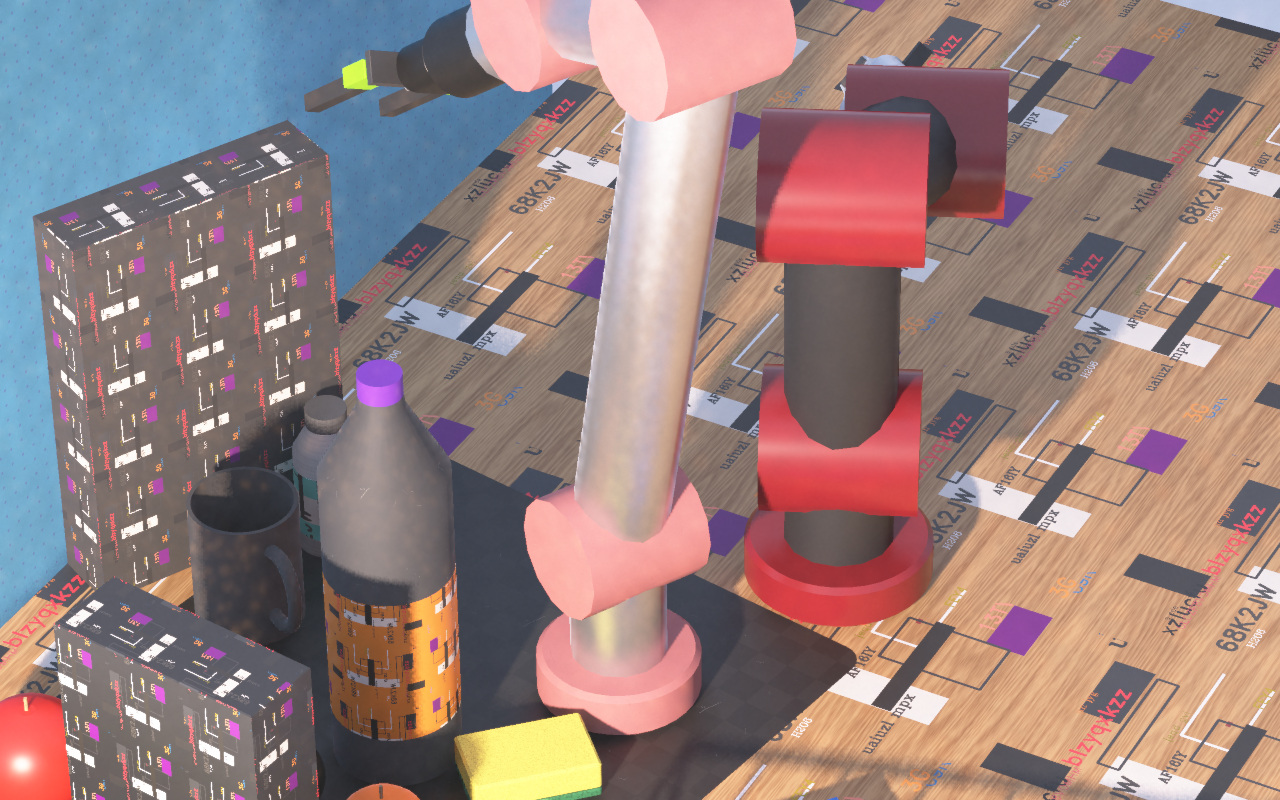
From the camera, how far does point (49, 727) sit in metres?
3.183

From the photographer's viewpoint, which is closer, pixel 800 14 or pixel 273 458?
pixel 273 458

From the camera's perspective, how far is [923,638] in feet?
11.033

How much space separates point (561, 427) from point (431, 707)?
40.5 cm

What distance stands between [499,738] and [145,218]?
42.3 cm

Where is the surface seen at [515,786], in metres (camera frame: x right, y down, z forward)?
(-0.083, 0.256, 3.206)

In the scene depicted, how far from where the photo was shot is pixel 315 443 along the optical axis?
3.392m

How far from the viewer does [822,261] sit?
3.170m

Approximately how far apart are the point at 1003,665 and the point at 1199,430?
0.313 meters

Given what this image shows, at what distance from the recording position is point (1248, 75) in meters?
3.941

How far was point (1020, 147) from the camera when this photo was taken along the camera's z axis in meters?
3.859

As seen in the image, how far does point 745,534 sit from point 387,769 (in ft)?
1.100

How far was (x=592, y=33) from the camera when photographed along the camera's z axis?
2.928 m

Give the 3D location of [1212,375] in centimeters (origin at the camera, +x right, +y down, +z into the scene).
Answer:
(42.7, -1.8, 360.9)

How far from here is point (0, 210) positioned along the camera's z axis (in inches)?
143.59

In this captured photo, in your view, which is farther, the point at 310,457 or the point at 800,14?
the point at 800,14

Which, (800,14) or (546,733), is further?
(800,14)
